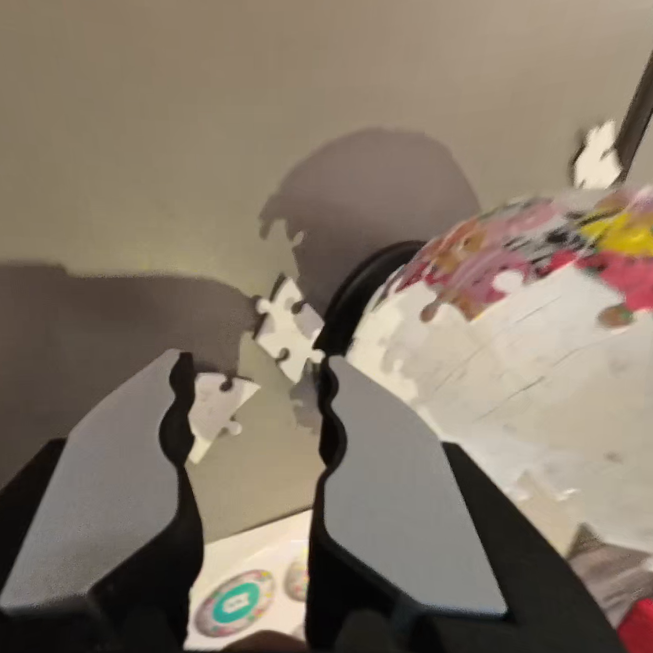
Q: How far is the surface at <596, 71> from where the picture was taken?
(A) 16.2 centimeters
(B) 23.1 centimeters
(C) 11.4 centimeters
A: B
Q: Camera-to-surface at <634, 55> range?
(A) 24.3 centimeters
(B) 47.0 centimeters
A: A
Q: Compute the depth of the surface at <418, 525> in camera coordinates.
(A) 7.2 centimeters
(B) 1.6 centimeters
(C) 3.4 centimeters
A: A
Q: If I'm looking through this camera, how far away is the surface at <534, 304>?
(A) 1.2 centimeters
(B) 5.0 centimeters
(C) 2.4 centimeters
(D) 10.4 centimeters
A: D
